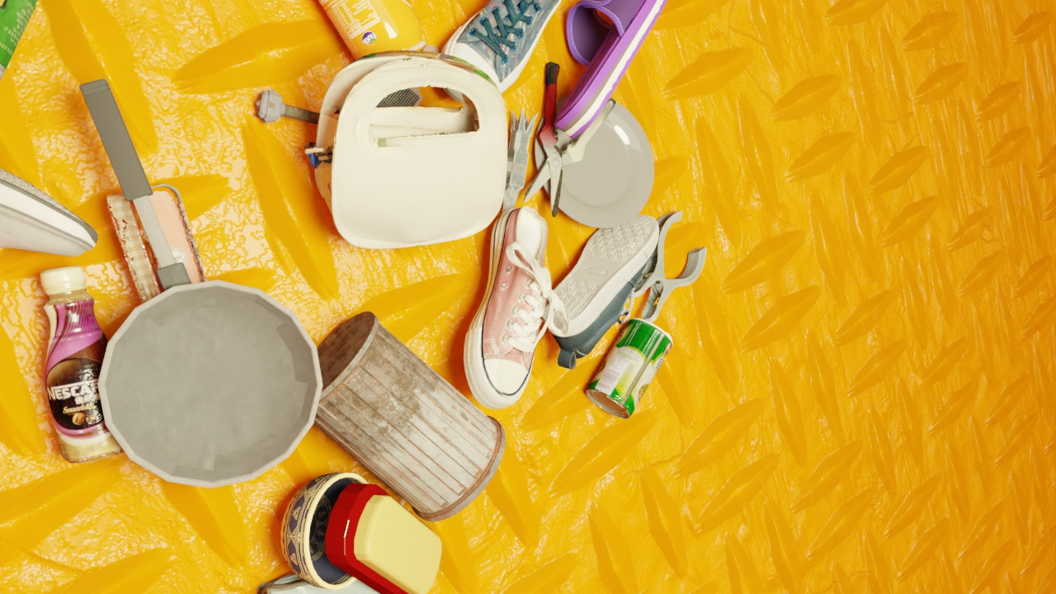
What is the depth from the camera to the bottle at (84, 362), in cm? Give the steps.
Opposite edges: (63, 267), (88, 461)
True size across the line of sight ~ 17.0 cm
Size in pixels = sqrt((88 - 63)**2 + (461 - 267)**2) = 196 px
Focal length ~ 760 px
Distance from the camera = focal length * true size / size in pixels = 760 * 17.0 / 196 = 65.9 cm
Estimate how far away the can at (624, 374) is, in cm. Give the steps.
Opposite edges: (654, 324), (604, 410)
True size across the line of sight ~ 13.1 cm
Size in pixels = sqrt((654 - 604)**2 + (410 - 324)**2) = 99 px
Distance from the camera = focal length * true size / size in pixels = 760 * 13.1 / 99 = 100.6 cm
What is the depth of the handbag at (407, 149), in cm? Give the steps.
Opposite edges: (307, 150), (507, 150)
True size across the line of sight ~ 19.9 cm
Size in pixels = 507 - 307 = 200 px
Distance from the camera = focal length * true size / size in pixels = 760 * 19.9 / 200 = 75.6 cm
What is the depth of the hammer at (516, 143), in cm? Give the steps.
Opposite edges: (258, 118), (533, 141)
True size across the line of sight ~ 30.2 cm
Size in pixels = sqrt((533 - 258)**2 + (141 - 118)**2) = 276 px
Distance from the camera = focal length * true size / size in pixels = 760 * 30.2 / 276 = 83.2 cm
